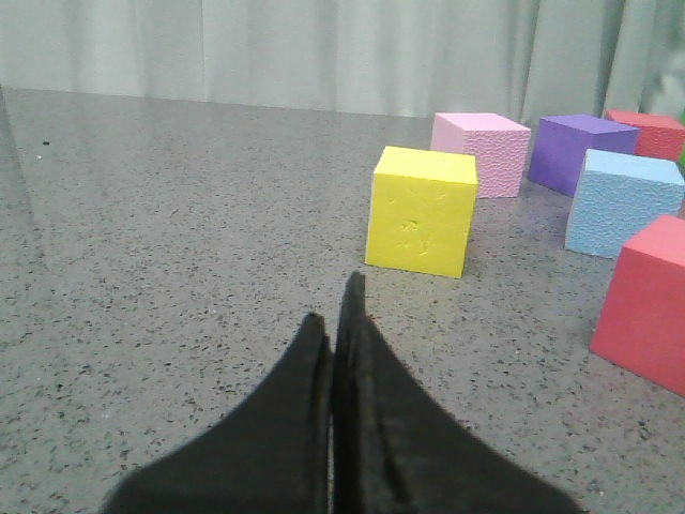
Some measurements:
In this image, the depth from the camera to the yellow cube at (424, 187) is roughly 306 mm.
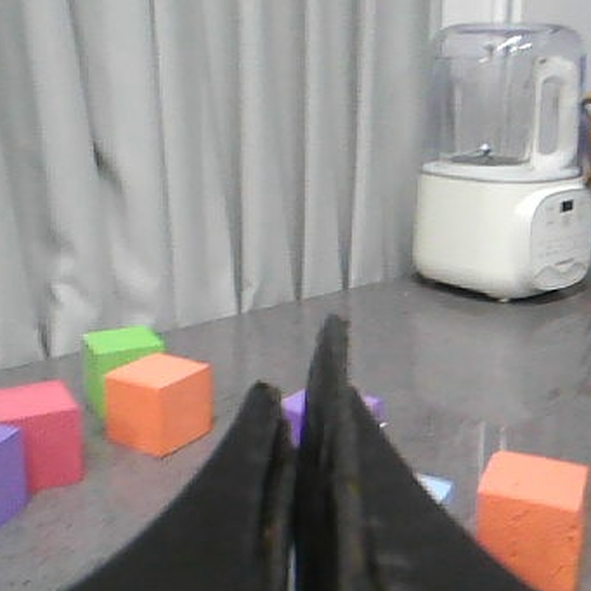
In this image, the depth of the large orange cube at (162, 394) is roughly 670 mm.
